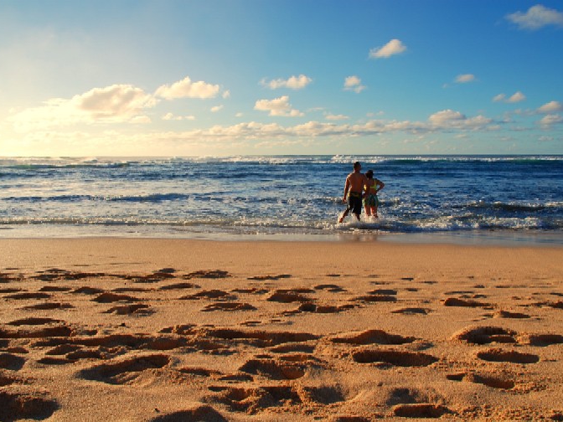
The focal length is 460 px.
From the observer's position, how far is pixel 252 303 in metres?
4.09

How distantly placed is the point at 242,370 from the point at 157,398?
535mm

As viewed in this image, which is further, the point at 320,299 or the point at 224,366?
the point at 320,299

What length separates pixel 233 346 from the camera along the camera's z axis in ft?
9.81

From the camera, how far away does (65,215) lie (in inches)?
468

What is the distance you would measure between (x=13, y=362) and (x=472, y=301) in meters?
3.62

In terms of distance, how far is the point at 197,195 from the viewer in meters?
17.3

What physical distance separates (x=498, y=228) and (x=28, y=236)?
9625 millimetres

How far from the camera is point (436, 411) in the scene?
211cm

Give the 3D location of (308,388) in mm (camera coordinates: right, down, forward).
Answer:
(139, 904, 2349)

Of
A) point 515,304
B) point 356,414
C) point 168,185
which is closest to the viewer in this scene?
point 356,414

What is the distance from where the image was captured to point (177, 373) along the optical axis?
2522 mm

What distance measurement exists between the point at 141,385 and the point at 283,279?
294 cm

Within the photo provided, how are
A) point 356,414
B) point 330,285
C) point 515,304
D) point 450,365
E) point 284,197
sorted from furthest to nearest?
1. point 284,197
2. point 330,285
3. point 515,304
4. point 450,365
5. point 356,414

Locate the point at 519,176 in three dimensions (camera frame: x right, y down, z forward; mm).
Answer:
(13978, -2046, 26914)

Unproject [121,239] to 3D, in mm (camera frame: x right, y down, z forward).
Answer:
(-2929, 513, 8536)

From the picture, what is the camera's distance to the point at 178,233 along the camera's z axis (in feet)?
30.8

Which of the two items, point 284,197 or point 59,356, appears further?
point 284,197

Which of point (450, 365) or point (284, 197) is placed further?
point (284, 197)

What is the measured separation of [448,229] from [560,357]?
25.1ft

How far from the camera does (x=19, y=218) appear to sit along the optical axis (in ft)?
37.4

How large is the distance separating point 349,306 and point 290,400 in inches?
70.9

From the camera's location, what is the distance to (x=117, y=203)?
49.4ft
